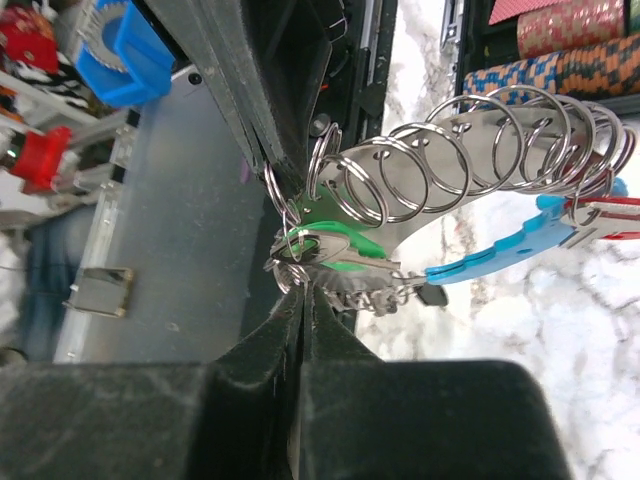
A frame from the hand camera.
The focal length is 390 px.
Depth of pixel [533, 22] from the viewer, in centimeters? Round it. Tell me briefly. The depth of pixel [533, 22] is 30 centimeters.
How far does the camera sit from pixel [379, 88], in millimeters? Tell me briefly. The z-distance from the camera to pixel [379, 88] is 443 millimeters.
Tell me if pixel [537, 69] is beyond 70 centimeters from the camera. No
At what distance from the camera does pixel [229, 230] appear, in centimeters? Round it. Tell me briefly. Looking through the camera, pixel [229, 230] is about 52 centimeters away.
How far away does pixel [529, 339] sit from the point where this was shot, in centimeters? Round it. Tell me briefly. Looking through the camera, pixel [529, 339] is about 29 centimeters away.
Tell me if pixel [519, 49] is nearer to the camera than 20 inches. Yes
